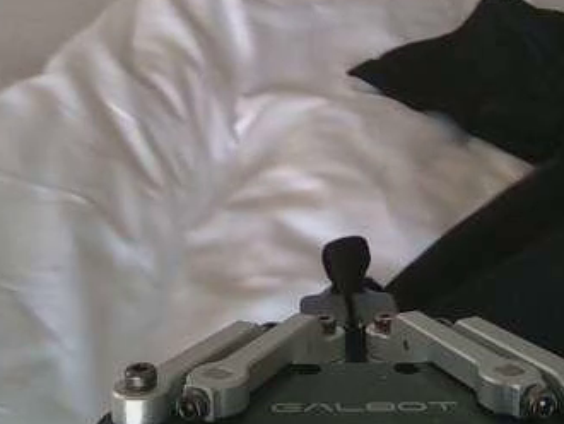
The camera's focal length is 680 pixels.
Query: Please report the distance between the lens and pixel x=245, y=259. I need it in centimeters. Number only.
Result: 38.1
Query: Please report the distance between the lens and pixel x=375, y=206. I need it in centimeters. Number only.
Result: 41.2
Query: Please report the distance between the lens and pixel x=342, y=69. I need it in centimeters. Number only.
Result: 55.4
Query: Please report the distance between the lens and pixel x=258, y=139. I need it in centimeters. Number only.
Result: 48.6
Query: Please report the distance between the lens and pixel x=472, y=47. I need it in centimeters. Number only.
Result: 59.2
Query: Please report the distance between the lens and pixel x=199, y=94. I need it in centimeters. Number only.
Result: 48.9
